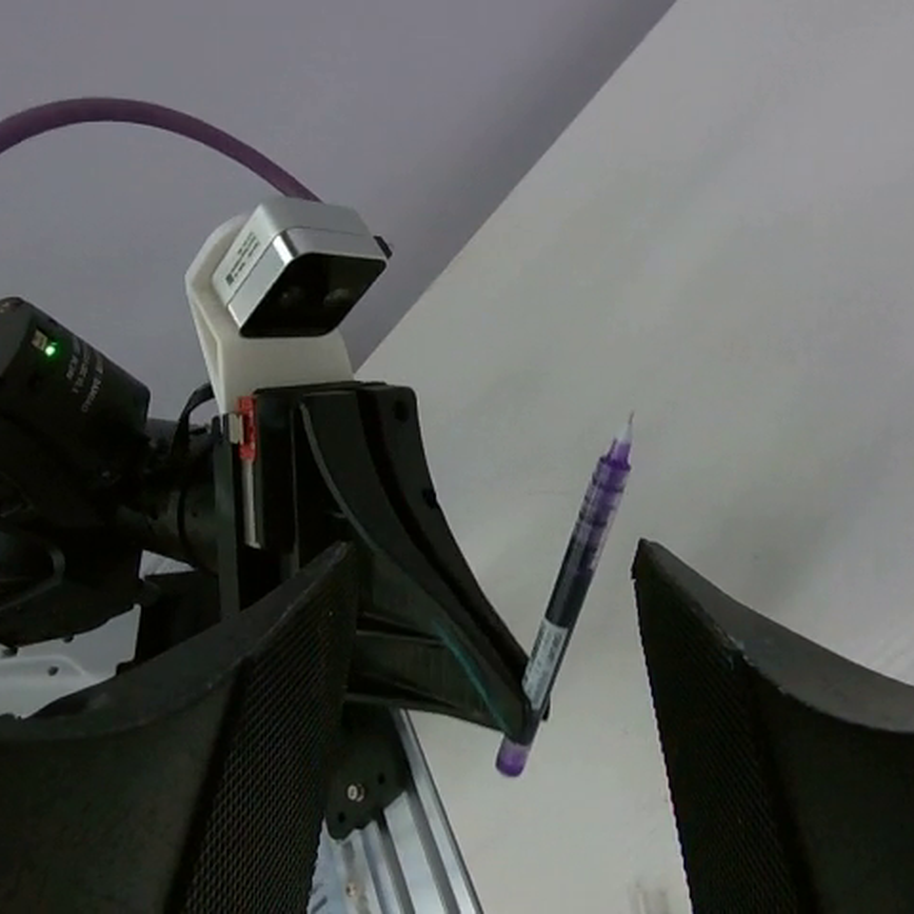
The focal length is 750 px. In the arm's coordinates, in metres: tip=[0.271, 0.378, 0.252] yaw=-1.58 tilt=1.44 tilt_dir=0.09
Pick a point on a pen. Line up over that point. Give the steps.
Pen: at (581, 553)
Going straight down, the gripper lands at: (847, 740)
Gap right in the image ≈ -0.012 m
Gap up in the image ≈ 0.024 m
Image right, in the arm's axes = (cos(yaw), sin(yaw)) = (cos(-1.58), sin(-1.58)) = (-0.009, -1.000)
Image up, in the arm's axes = (-sin(yaw), cos(yaw)) = (1.000, -0.009)
Move = gap right * image right + gap up * image up = -0.012 * (-0.009, -1.000) + 0.024 * (1.000, -0.009) = (0.024, 0.012) m
Target = tip + move = (0.271, 0.378) + (0.024, 0.012) = (0.295, 0.390) m
Length of the move = sqrt(0.024^2 + 0.012^2) = 0.027 m
Lined up before moving (within 0.02 m)? 0.027 >= 0.02, so no
